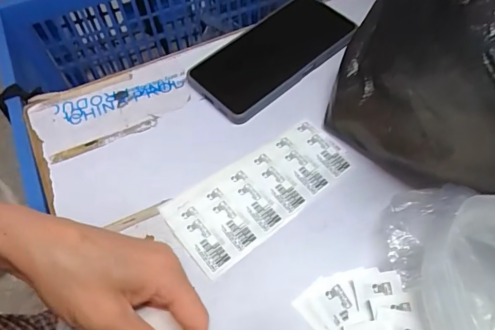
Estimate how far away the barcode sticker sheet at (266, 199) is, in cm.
33.9
